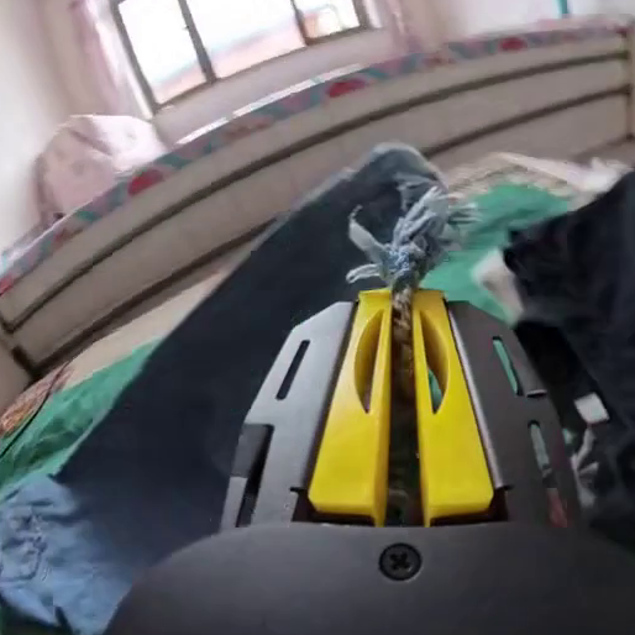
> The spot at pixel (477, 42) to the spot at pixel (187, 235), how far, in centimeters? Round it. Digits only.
171
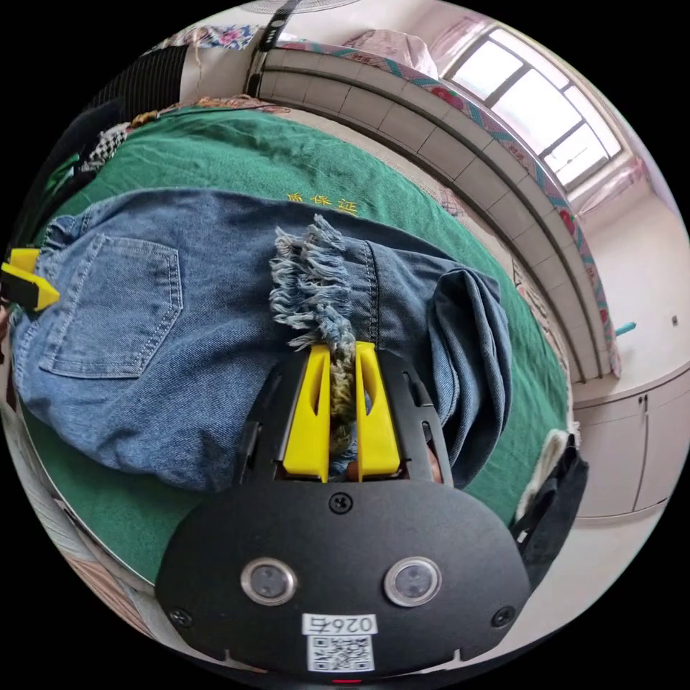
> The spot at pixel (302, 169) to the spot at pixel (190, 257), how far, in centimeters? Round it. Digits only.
29
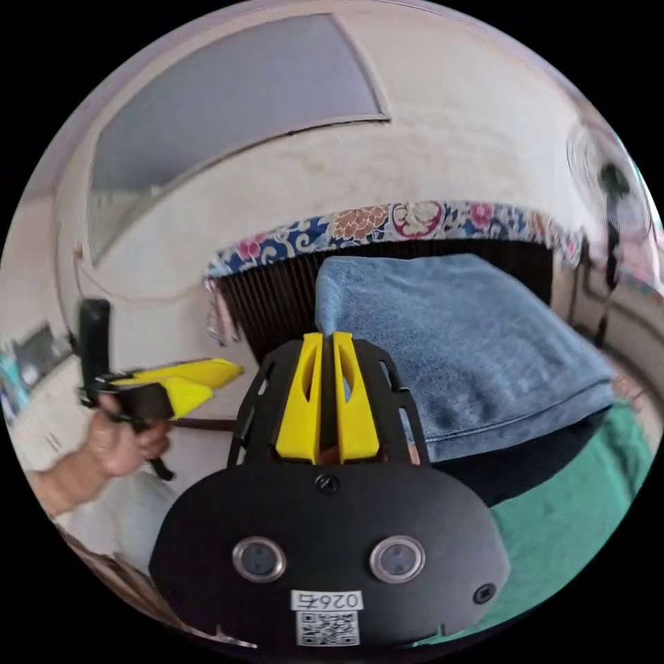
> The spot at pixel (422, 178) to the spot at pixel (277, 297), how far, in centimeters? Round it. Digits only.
81
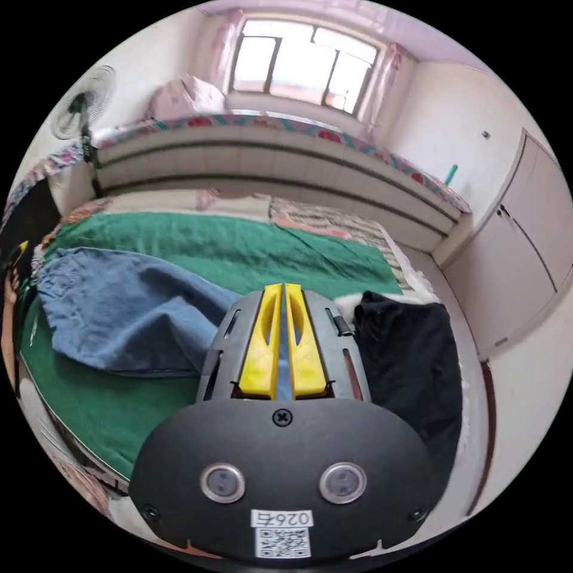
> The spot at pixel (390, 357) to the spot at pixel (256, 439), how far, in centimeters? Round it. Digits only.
41
